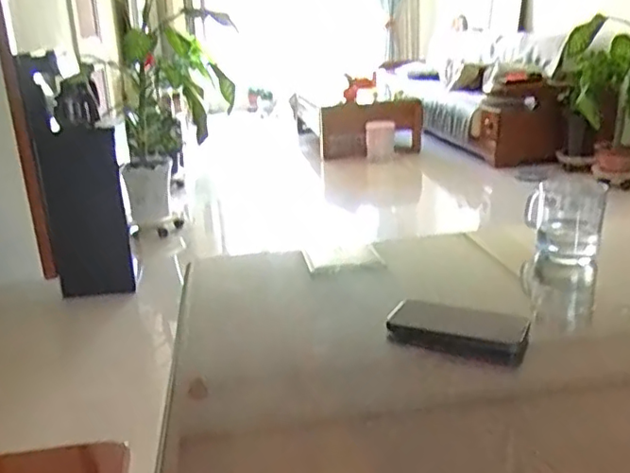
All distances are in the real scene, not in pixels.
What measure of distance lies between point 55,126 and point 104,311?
779 millimetres

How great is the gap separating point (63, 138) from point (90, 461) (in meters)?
1.955

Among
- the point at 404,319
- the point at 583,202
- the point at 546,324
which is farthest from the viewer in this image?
the point at 546,324

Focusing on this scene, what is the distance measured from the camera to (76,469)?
93.3cm

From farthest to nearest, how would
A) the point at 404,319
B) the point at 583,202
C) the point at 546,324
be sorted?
1. the point at 546,324
2. the point at 583,202
3. the point at 404,319

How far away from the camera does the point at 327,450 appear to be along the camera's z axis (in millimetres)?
706

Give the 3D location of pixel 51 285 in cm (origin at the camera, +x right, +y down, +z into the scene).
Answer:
(-100.5, 18.6, 235.6)

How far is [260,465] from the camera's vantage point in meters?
0.691

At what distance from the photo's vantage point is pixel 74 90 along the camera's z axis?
254.3 cm

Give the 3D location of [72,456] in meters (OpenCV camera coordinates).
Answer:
(-0.373, 0.338, 0.950)

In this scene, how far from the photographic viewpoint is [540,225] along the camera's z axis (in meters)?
0.892

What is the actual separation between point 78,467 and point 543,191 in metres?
0.798

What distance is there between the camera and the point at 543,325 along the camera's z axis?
93.7 centimetres

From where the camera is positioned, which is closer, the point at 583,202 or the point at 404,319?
the point at 404,319

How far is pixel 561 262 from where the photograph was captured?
866mm

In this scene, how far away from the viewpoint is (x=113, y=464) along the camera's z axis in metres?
0.945

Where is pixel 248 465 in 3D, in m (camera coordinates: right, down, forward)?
(-0.074, 0.255, 0.688)

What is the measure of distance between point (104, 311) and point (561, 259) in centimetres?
203.1

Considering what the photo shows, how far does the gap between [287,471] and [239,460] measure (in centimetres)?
5.8

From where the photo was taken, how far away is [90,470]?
0.934 meters

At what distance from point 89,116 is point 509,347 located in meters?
2.315

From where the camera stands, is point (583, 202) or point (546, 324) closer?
point (583, 202)
